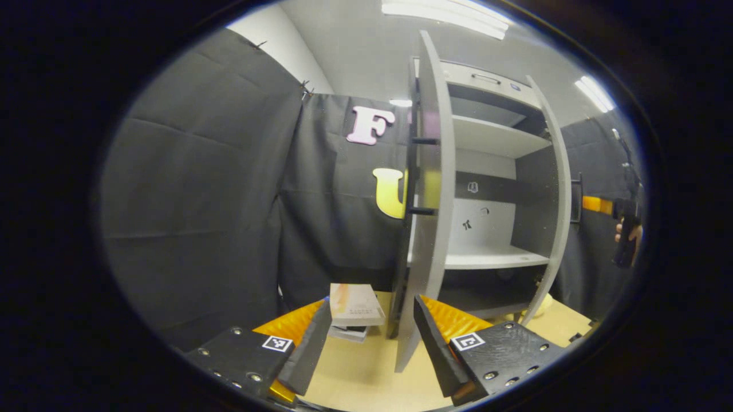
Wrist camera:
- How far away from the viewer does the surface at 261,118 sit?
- That's 27.7 inches.
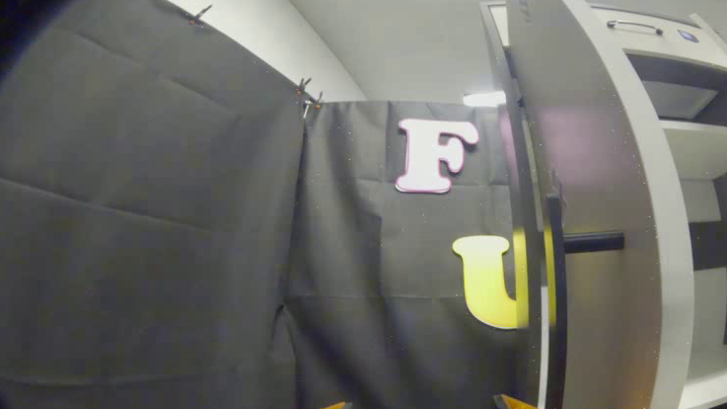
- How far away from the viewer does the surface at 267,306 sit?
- That's 32.2 inches.
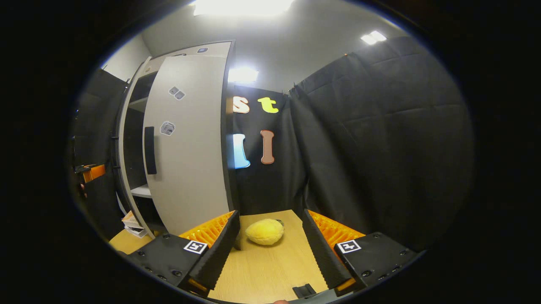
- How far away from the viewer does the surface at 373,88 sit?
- That's 19.8 inches.
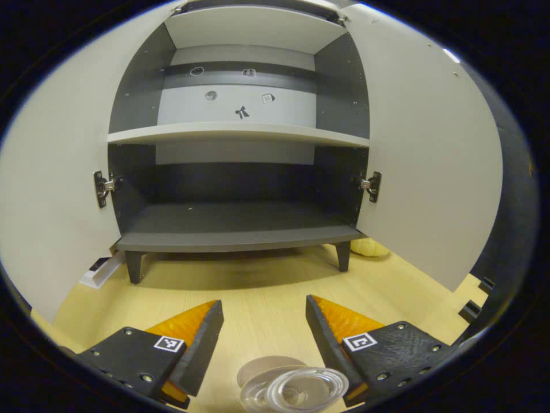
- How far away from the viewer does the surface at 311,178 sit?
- That's 22.4 inches.
